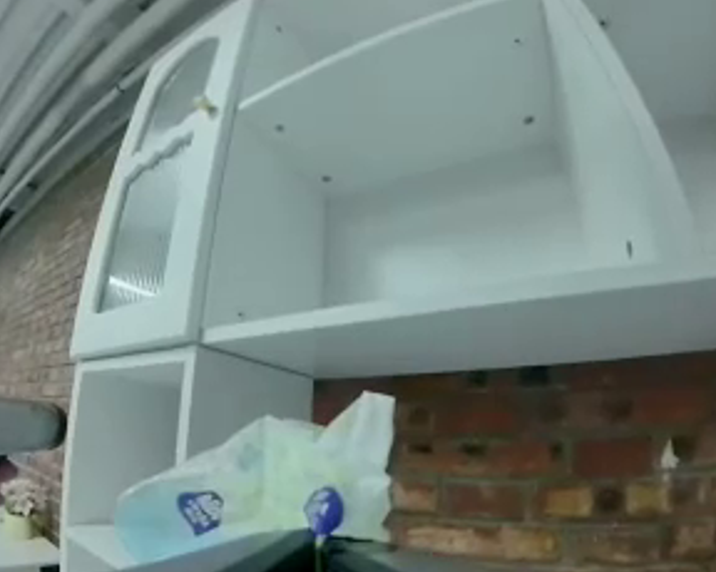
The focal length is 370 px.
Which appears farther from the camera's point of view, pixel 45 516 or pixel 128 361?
pixel 45 516

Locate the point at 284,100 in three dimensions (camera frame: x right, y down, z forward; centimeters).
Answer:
(-8.9, -23.9, 46.2)

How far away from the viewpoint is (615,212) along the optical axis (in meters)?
0.299

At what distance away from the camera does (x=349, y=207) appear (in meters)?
0.638

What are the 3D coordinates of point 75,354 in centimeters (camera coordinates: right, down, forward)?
(-40.7, 8.8, 44.9)

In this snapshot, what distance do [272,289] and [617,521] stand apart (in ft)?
1.774

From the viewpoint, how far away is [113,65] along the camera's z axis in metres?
1.234

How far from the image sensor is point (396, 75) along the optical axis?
433 millimetres

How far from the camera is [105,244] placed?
503 mm

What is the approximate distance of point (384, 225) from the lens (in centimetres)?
59.6

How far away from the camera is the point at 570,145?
42.1 cm

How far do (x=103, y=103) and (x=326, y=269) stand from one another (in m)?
1.500

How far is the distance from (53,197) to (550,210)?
2374 millimetres

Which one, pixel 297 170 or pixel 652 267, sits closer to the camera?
pixel 652 267

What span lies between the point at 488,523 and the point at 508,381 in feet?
0.649

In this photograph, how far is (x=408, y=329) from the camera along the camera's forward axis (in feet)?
0.989

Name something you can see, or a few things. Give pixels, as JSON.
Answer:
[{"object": "pack", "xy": [242, 476]}]

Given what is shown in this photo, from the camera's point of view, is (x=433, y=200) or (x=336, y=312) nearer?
(x=336, y=312)
